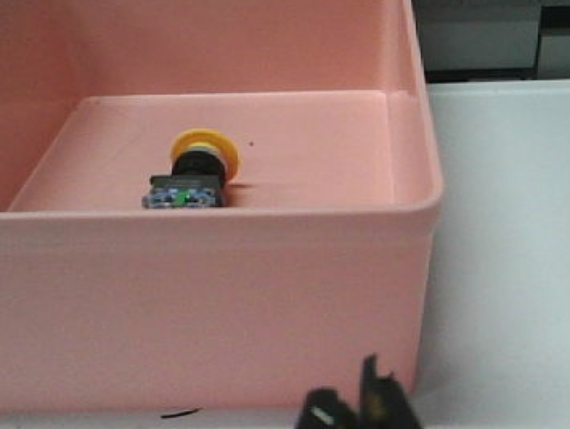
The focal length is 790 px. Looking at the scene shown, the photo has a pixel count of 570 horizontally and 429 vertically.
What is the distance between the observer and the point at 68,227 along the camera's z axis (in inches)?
10.58

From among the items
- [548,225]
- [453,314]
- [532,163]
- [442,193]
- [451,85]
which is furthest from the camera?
[451,85]

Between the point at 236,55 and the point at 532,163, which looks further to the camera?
the point at 236,55

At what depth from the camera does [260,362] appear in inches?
11.92

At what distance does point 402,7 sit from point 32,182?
0.24 meters

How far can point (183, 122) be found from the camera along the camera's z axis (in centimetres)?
53.9

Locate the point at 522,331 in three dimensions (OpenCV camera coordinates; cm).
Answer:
(10.7, 5.3, 34.8)

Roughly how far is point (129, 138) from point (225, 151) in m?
0.10

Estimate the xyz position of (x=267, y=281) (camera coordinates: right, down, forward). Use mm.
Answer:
(-6, 24, 278)

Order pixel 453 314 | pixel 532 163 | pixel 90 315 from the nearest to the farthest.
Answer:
pixel 90 315 → pixel 453 314 → pixel 532 163

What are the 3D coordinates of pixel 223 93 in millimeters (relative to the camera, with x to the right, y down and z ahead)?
(-43, -86, 573)

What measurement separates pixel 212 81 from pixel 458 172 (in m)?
0.20

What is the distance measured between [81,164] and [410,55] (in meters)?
0.23

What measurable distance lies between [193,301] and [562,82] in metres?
0.38

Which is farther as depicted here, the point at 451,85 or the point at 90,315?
the point at 451,85

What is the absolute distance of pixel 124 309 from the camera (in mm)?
290

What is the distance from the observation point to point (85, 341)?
302 millimetres

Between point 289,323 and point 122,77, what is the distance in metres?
0.34

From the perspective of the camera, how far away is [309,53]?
0.55m

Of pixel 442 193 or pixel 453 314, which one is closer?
pixel 442 193

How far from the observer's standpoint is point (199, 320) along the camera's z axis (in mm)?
292

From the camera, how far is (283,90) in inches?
22.36

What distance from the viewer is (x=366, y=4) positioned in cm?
52.8
